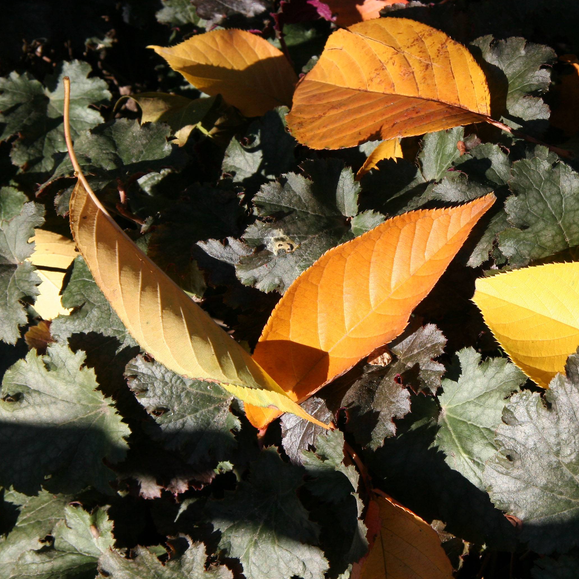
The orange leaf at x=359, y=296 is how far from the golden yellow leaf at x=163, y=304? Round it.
~0.05 m
